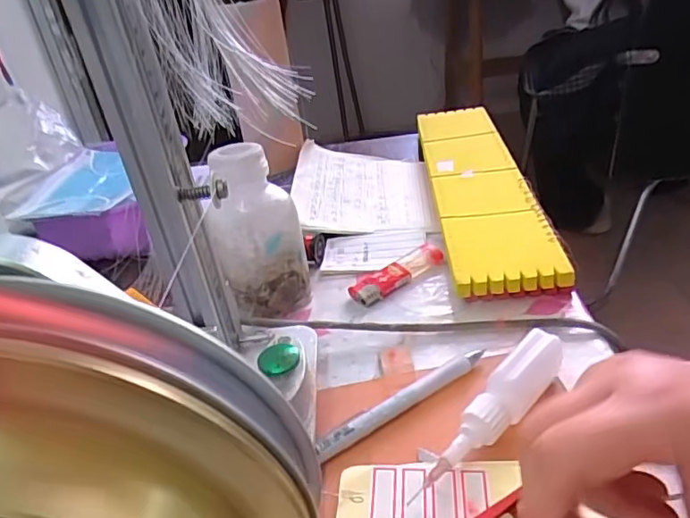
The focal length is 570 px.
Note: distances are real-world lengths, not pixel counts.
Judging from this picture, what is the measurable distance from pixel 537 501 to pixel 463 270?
0.227 meters

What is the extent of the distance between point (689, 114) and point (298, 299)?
1063mm

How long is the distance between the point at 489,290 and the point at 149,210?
0.234 m

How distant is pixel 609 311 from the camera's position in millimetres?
1446

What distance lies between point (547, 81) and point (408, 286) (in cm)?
85.3

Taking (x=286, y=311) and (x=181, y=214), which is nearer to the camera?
(x=181, y=214)

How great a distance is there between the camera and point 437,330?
0.391 metres

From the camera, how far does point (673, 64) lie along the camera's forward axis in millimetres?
1057

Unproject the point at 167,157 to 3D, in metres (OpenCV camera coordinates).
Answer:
(-0.090, -0.051, 0.287)

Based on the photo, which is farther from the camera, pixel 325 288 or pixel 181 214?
pixel 325 288

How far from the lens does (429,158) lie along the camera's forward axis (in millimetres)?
569

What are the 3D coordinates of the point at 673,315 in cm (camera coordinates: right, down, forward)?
(86.3, 14.9, 148.9)

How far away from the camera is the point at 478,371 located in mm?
358

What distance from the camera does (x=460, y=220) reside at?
1.522 feet

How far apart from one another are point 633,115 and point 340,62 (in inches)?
39.10

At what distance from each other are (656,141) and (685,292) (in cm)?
55.9

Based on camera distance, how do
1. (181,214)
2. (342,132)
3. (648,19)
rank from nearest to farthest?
(181,214)
(648,19)
(342,132)

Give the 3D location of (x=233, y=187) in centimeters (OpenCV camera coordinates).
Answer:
(-7.6, -4.9, 38.5)

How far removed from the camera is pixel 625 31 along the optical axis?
1.022 metres

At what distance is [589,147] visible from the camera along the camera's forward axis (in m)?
1.268

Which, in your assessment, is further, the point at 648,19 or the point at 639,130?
the point at 639,130

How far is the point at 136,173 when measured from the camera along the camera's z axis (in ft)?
0.926

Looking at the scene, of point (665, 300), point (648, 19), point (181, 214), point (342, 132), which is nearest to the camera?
point (181, 214)
